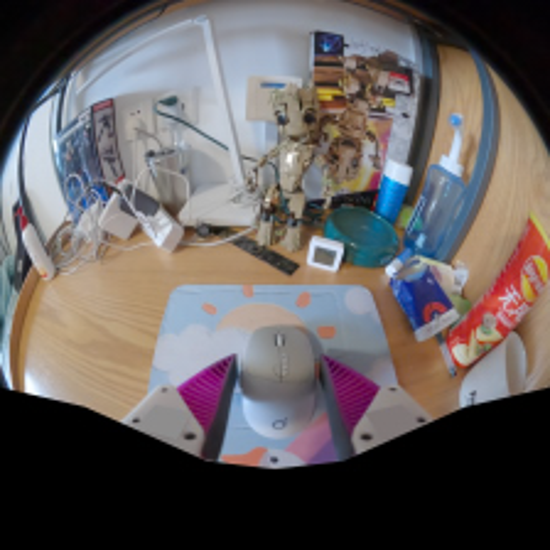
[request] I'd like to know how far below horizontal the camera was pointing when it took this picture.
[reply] About 48 deg
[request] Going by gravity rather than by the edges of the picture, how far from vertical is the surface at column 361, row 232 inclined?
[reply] About 81 deg
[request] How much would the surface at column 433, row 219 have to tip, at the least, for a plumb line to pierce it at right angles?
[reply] About 85 deg
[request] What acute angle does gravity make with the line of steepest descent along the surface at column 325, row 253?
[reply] About 1 deg
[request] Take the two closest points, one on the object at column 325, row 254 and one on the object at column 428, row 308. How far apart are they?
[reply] About 3 inches
